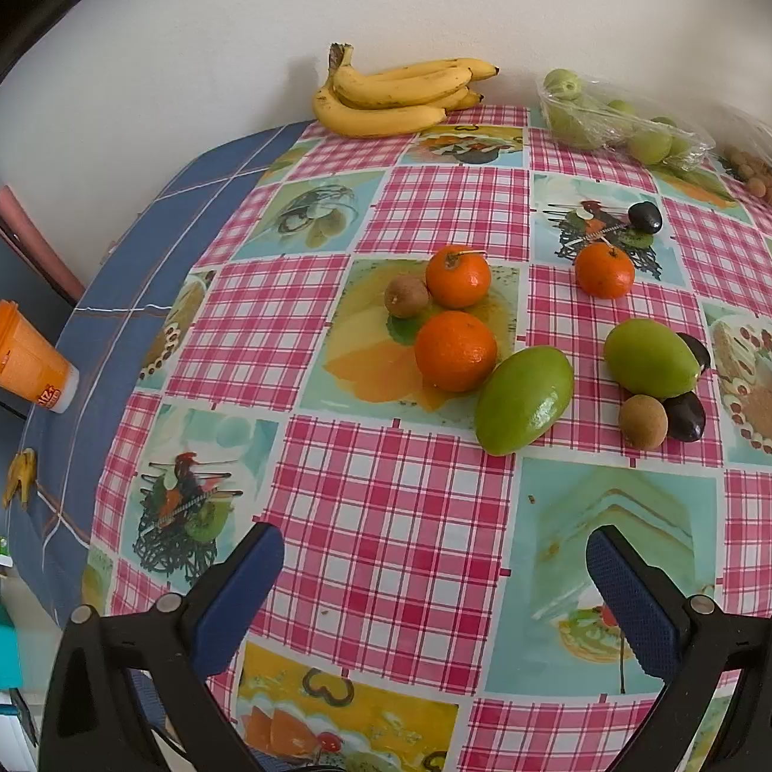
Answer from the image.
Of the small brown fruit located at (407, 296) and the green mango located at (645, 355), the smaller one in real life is the small brown fruit.
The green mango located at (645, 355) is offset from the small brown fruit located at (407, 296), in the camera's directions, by 0.116 m right, 0.038 m down and 0.043 m back.
